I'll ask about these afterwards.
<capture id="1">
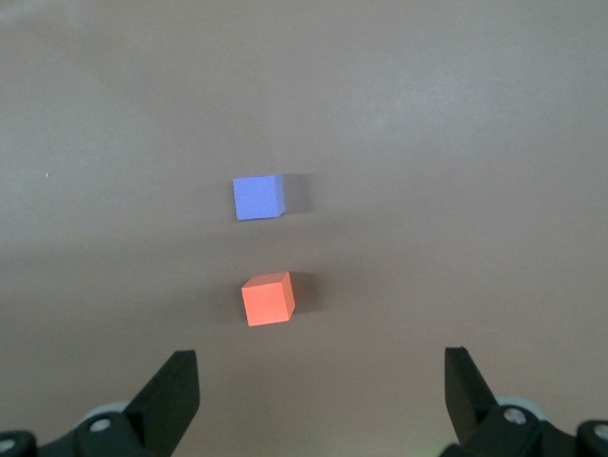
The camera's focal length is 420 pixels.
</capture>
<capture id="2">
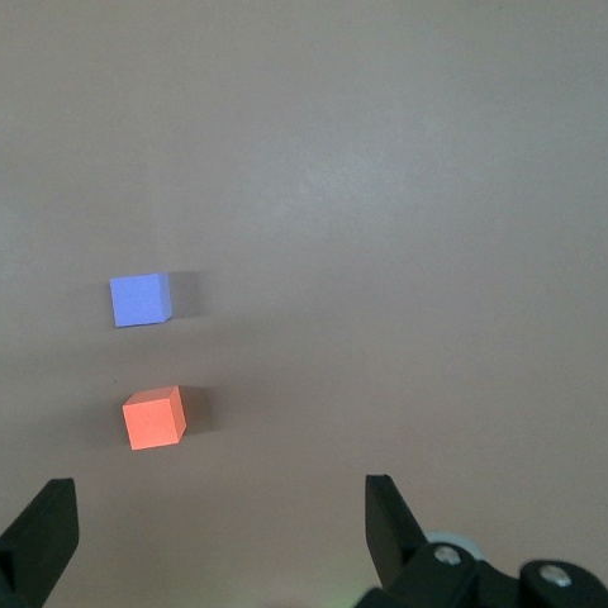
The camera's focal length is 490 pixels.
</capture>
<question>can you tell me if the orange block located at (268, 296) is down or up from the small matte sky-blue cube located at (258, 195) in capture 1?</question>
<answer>down</answer>
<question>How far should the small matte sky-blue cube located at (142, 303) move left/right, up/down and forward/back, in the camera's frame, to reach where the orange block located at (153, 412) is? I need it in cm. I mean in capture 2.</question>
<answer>1.0 to the right, 13.8 down and 1.9 forward</answer>
